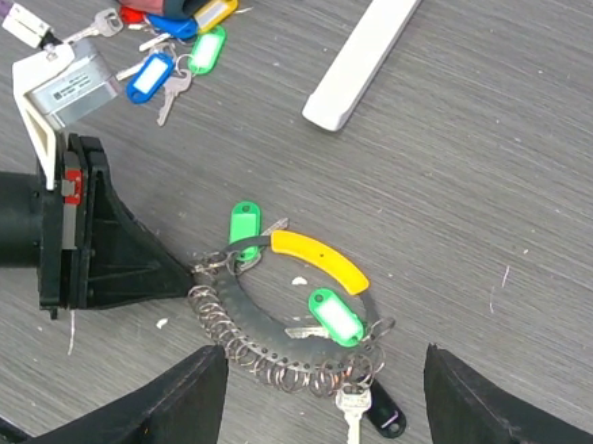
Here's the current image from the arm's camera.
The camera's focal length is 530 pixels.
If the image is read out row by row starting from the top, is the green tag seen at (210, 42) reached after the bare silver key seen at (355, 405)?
no
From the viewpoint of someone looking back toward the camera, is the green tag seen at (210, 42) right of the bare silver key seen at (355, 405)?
yes
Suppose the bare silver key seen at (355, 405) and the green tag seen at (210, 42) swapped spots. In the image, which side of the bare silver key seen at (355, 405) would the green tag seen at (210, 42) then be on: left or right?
right
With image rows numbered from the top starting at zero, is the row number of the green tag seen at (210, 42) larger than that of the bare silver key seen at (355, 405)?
no
